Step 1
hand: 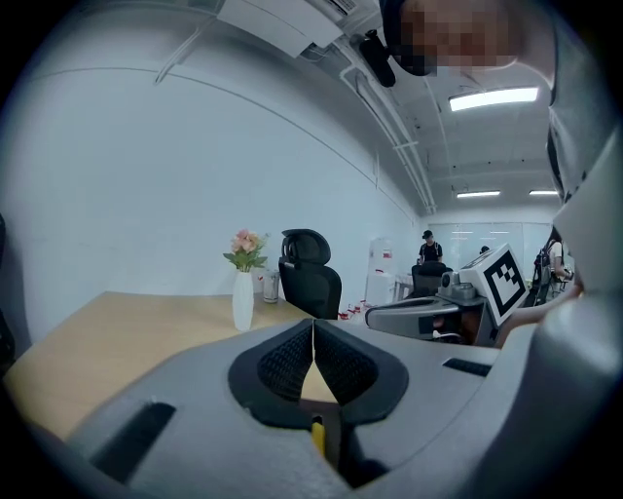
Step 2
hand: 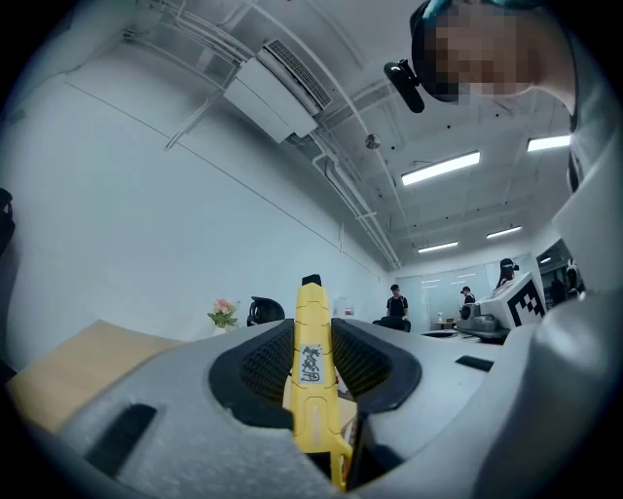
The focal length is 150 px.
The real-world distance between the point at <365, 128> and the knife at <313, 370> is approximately 2.03 metres.
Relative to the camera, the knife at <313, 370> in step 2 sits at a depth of 0.08 metres.
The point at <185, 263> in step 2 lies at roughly 0.82 metres from the camera.
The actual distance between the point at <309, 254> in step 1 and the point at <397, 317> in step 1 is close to 0.57 metres.
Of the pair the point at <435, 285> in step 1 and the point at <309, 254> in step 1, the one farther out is the point at <435, 285> in step 1.
